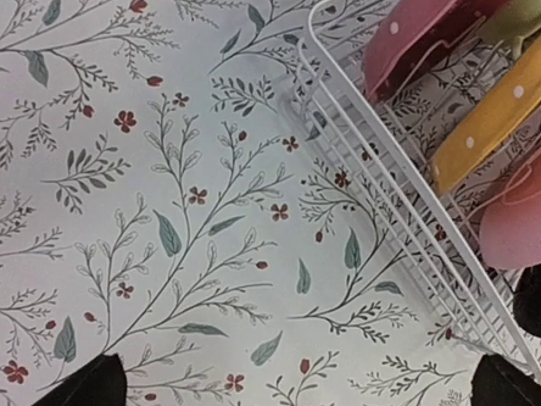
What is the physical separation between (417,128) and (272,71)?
5.45 inches

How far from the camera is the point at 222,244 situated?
300 millimetres

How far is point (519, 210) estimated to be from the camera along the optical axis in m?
0.239

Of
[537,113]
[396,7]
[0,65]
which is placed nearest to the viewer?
[396,7]

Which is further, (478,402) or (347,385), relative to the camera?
(347,385)

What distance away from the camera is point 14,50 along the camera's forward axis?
0.926ft

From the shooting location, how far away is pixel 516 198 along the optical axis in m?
0.251

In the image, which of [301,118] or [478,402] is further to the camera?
[301,118]

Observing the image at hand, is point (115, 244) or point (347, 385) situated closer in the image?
point (115, 244)

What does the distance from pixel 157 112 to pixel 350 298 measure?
0.673ft

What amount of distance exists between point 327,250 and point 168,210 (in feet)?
0.403

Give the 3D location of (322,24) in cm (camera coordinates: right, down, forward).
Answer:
(4.5, -15.9, 34.6)

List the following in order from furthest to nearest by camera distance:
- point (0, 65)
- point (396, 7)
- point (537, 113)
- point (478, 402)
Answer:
point (537, 113) > point (0, 65) > point (396, 7) > point (478, 402)

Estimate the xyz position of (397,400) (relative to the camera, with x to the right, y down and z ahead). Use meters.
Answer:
(0.103, 0.167, 0.310)

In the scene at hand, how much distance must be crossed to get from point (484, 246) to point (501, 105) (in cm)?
11.9

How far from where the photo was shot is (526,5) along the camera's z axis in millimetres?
295

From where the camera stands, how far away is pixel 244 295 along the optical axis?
0.976 feet

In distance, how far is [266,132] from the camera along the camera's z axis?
0.320 m

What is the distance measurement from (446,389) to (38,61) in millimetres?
441

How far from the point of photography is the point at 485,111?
0.206 meters

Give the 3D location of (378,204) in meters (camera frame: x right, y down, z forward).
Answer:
(0.088, 0.001, 0.331)

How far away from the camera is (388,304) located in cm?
32.1

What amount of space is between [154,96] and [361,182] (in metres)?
0.178
